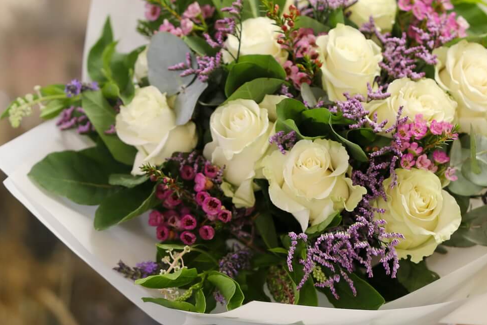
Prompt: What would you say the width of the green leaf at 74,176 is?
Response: 3.3 cm

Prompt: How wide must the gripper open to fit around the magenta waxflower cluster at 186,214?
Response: 5.8 cm wide.

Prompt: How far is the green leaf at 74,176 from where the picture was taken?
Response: I'd say 63.7 cm.

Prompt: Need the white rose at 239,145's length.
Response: Estimated 6.6 cm.

